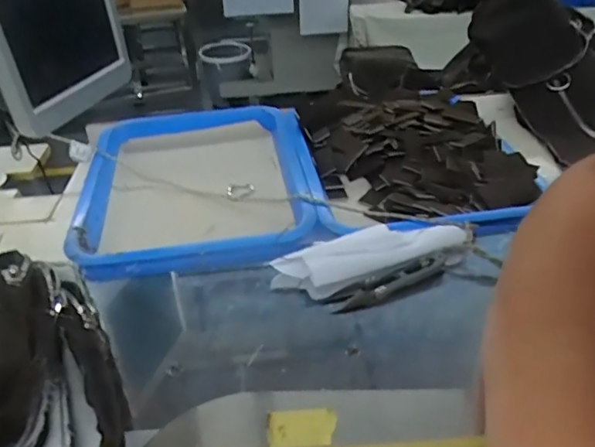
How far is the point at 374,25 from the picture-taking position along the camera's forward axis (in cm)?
200.3

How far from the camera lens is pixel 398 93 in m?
0.68

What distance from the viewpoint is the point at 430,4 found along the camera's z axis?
2052mm

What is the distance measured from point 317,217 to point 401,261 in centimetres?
8.9

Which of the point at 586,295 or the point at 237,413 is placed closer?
the point at 586,295

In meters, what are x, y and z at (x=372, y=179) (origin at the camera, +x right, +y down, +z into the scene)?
(0.079, -0.046, 0.558)

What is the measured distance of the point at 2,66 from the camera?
0.40 meters

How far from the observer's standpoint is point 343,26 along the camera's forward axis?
7.626ft

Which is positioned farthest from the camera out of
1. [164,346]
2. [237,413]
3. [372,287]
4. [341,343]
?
[164,346]

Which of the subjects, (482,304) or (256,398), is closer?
(256,398)

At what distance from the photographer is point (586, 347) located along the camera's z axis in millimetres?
251

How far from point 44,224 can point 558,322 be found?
18.62 inches

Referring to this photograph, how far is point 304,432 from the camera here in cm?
31.1

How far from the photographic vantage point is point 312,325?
15.18 inches

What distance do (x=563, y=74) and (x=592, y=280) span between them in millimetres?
463

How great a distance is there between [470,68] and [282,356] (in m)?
0.57

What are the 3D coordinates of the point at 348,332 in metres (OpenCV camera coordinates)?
(0.036, 0.077, 0.373)

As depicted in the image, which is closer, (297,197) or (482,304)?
(482,304)

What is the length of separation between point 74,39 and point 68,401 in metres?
0.41

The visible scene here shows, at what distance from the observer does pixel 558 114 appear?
0.70 m

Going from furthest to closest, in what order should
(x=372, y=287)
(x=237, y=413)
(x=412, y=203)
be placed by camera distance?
(x=412, y=203)
(x=372, y=287)
(x=237, y=413)

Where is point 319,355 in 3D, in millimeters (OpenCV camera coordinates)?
(15, 90, 361)

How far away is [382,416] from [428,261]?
14.6cm
